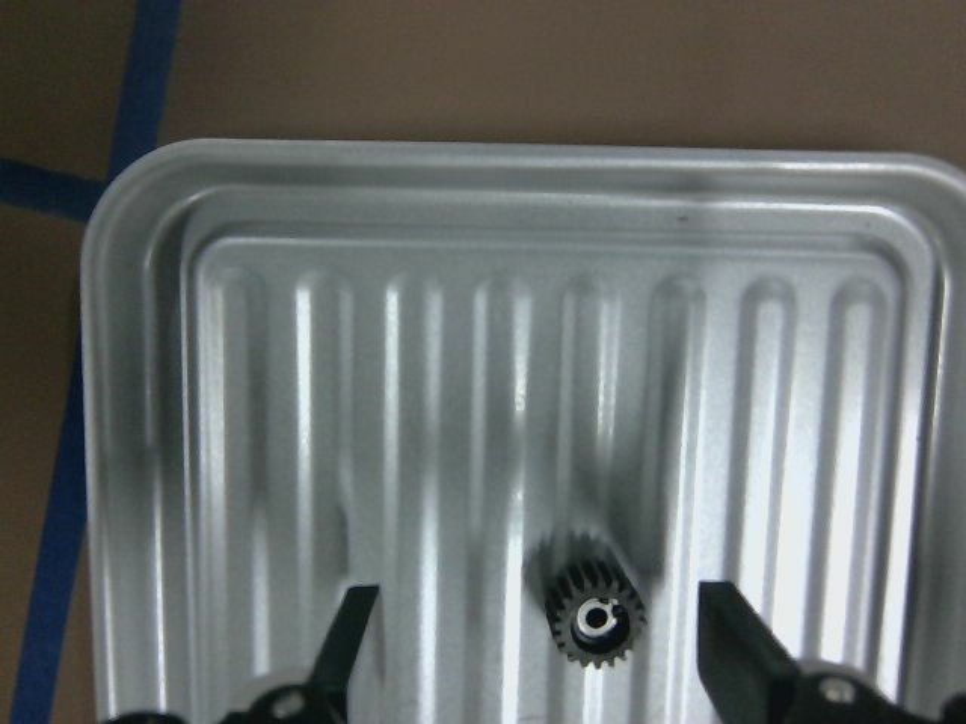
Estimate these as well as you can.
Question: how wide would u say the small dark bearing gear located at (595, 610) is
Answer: 0.021 metres.

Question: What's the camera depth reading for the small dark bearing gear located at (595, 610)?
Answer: 0.158 metres.

